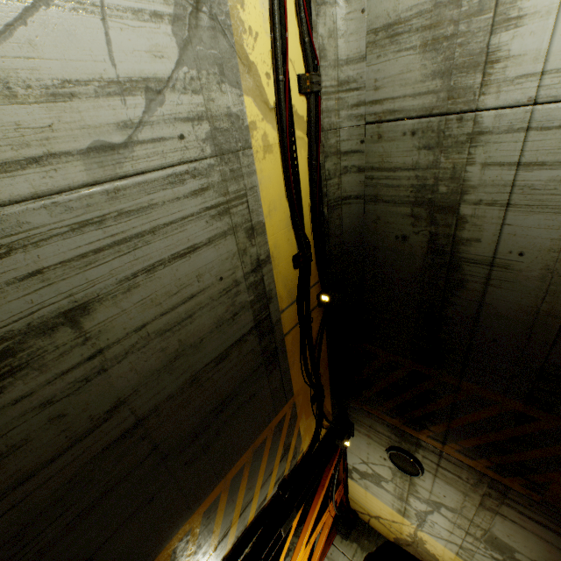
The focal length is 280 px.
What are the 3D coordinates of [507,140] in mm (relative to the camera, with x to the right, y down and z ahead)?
(2405, -1484, 2977)

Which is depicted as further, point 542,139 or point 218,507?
point 218,507

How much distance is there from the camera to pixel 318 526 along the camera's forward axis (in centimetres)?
771

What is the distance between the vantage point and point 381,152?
3826 millimetres

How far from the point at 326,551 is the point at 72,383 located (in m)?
10.8

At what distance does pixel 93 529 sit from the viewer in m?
2.54

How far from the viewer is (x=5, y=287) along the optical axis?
1.72 m

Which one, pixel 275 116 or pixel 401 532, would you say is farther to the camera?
pixel 401 532

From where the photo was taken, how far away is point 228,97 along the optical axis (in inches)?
102

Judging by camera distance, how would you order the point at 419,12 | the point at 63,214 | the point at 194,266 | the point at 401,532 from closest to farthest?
the point at 63,214 < the point at 194,266 < the point at 419,12 < the point at 401,532

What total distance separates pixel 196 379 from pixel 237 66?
3134 millimetres

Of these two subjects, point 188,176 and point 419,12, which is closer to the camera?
point 188,176

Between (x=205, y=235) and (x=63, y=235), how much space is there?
1.13 m

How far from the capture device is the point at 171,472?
3100 millimetres

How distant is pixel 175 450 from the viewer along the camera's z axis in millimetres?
3076

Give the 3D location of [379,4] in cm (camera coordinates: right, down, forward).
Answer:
(110, -308, 313)

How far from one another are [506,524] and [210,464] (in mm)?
6173

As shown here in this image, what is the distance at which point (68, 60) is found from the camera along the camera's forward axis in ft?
5.59

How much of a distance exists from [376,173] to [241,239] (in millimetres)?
2277

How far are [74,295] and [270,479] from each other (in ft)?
15.1

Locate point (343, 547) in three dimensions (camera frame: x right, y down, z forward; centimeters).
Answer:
(203, 866, 910)

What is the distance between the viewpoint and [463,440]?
5.23 metres

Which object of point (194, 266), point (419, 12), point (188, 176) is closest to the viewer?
point (188, 176)
